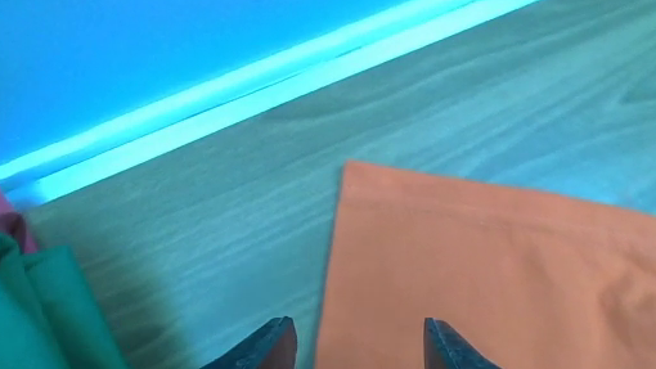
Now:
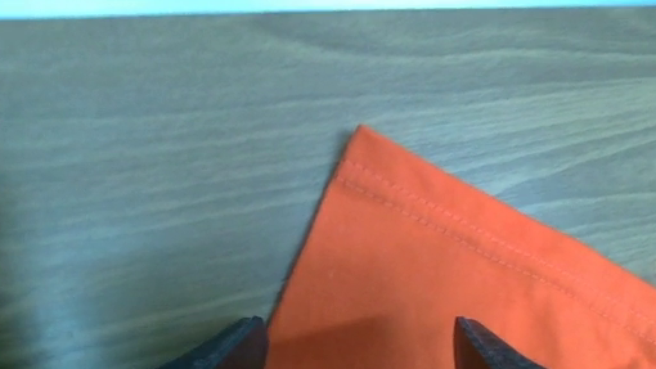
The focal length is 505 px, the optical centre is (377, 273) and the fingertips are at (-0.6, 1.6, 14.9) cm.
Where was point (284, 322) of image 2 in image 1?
[329, 305]
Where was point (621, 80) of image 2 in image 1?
[551, 56]
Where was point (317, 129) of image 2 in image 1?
[321, 171]
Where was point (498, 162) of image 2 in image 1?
[462, 151]
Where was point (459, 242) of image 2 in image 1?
[443, 218]
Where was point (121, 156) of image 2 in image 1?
[206, 226]
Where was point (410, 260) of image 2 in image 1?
[409, 240]
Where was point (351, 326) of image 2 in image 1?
[378, 296]
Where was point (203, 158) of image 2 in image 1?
[254, 212]
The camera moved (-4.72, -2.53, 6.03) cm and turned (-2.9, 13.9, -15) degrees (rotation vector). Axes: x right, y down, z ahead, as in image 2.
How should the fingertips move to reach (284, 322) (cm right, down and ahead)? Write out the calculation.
In image 1: (329, 305)
Lens distortion: small
Corrected for the turn = (329, 305) rotated by (2.9, -13.9, 15) degrees = (198, 250)
Shift in x = 198 − 284 = -86 px
Pixels from centre = 198 − 377 = -179 px
Depth = (focal length × move right − pixels from centre × move ahead) / shift = (505 × (-4.72) − (-179) × 6.03) / (-86) = (-2383.6 − (-1079.37)) / (-86) = -1304.23 / (-86) = 15.2 cm
Right of the camera = (x − centre x) × depth / focal length = (284 − 377) × 15.2 / 505 = -2.8 cm
Down from the camera = (y − centre y) × depth / focal length = (322 − 273) × 15.2 / 505 = 1.5 cm
Offset = (right, down, depth) − fingertips = (-2.8, 1.5, 15.2) − (-0.6, 1.6, 14.9) = (-2.2, -0.1, 0.3) cm
Between the fingers? maybe
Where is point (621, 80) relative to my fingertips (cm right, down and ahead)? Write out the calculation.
In image 1: (551, 56)
Lens distortion: small
Corrected for the turn = (551, 56) rotated by (2.9, -13.9, 15) degrees = (476, 75)
Shift in x = 476 − 621 = -145 px
Pixels from centre = 476 − 377 = 99 px
Depth = (focal length × move right − pixels from centre × move ahead) / shift = (505 × (-4.72) − 99 × 6.03) / (-145) = (-2383.6 − 596.97) / (-145) = -2980.57 / (-145) = 20.6 cm
Right of the camera ≈ 10.1 cm
Down from the camera ≈ -8.0 cm
Offset = (right, down, depth) − fingertips = (10.1, -8.0, 20.6) − (-0.6, 1.6, 14.9) = (10.7, -9.6, 5.7) cm
Between the fingers? no
